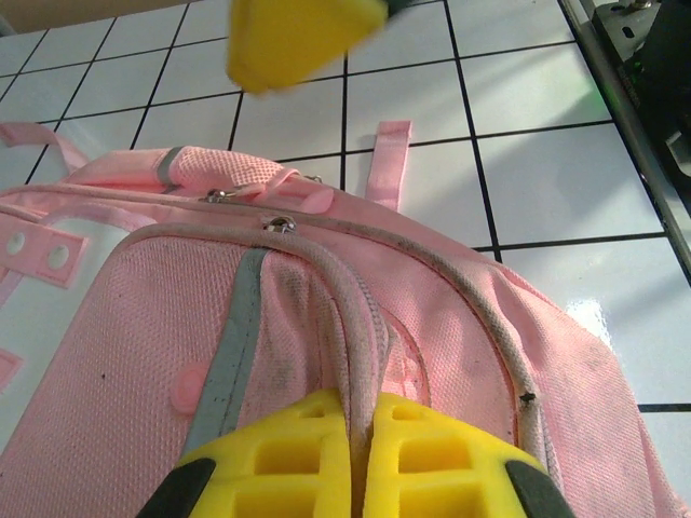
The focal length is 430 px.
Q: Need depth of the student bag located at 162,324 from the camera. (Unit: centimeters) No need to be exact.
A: The camera is 13 cm from the student bag located at 162,324.
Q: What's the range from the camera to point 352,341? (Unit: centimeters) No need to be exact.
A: Close to 9 cm.
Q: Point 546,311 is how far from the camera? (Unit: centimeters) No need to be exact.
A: Roughly 13 cm from the viewpoint.
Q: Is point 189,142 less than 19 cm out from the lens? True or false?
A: False
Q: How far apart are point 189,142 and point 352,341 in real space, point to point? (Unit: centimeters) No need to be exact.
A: Around 35 cm.
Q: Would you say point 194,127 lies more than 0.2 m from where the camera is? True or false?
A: True
